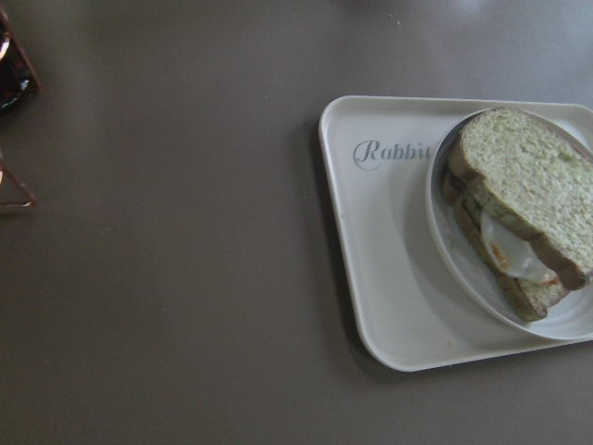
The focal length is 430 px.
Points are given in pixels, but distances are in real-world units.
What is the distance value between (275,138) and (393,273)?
6.19 inches

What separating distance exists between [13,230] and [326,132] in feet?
0.874

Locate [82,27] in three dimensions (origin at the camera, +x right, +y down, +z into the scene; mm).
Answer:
(-194, -179, 388)

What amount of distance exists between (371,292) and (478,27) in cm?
32.6

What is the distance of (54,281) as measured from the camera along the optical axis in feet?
1.048

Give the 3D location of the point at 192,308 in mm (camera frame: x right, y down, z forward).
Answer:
(-80, 64, 331)

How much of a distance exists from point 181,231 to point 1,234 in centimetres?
13.1

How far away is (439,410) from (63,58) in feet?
1.414

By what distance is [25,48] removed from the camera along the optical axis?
1.219 feet

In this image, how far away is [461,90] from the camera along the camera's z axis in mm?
442

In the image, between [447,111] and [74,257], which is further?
[447,111]

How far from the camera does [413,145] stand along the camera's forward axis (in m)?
0.411

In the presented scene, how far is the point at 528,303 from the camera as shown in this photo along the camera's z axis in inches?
13.84

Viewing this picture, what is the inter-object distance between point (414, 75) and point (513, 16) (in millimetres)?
161

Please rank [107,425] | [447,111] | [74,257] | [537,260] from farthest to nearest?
[447,111], [537,260], [74,257], [107,425]

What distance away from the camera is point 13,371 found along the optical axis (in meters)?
0.297

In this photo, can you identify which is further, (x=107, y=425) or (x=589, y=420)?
(x=589, y=420)

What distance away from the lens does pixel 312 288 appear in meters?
0.351

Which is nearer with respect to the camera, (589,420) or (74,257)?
(74,257)

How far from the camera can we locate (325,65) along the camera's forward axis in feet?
1.383

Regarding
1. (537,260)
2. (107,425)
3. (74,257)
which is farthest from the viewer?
(537,260)

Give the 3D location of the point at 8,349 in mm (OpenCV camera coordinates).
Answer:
(-202, 88, 301)

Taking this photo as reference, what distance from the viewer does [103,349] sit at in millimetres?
311
